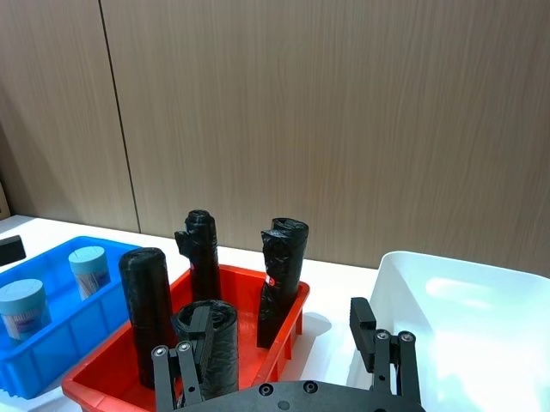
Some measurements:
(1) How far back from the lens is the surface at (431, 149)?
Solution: 52.3 cm
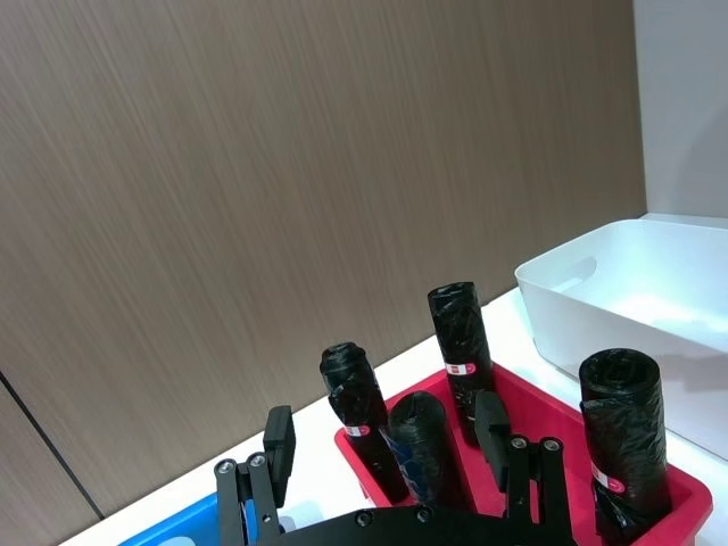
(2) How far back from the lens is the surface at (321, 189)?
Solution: 56.1 cm
